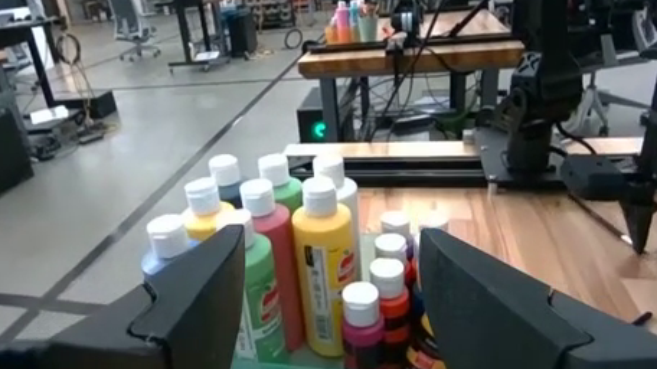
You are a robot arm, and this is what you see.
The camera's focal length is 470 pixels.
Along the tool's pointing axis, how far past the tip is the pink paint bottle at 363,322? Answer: around 190 millimeters
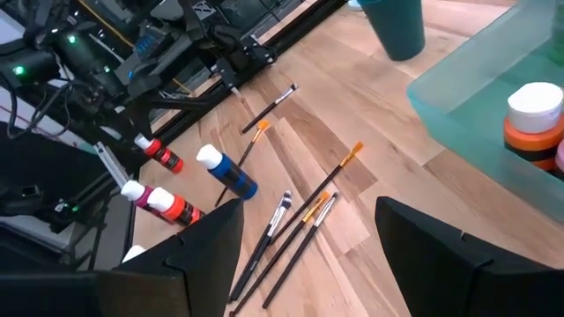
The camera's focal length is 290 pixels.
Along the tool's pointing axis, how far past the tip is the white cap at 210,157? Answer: around 252 millimeters
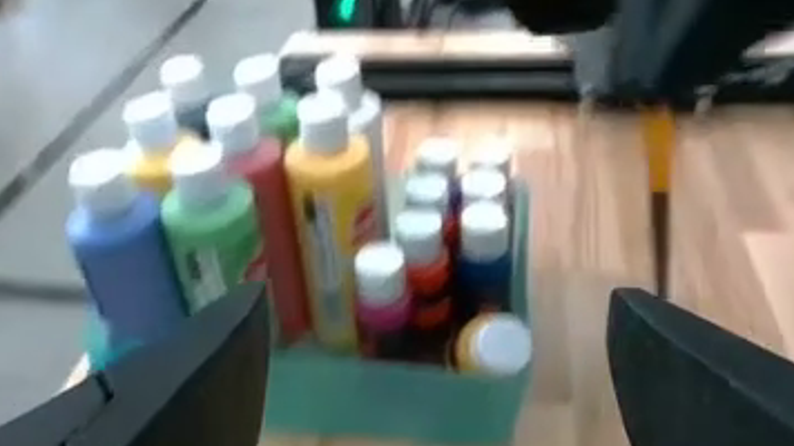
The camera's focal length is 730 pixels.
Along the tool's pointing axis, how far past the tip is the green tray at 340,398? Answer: around 236 millimeters
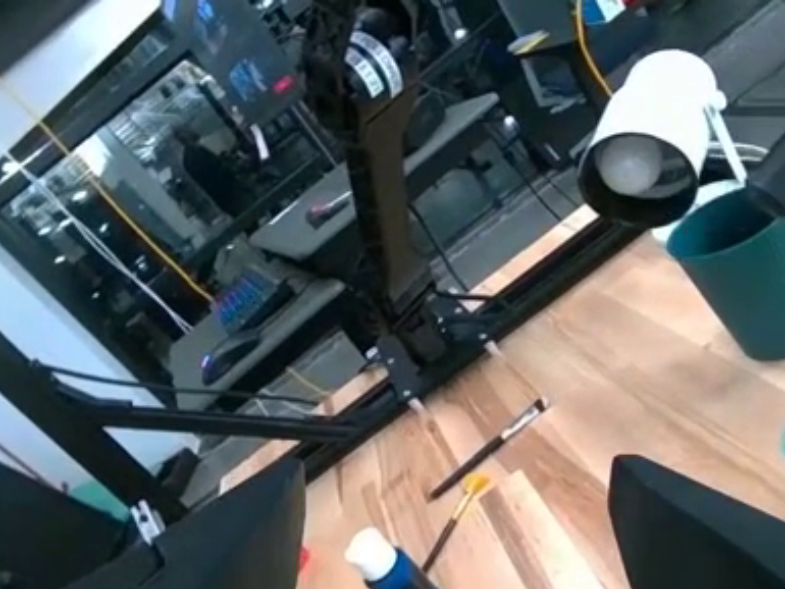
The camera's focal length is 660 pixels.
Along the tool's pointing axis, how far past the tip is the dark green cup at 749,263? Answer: around 323 millimeters
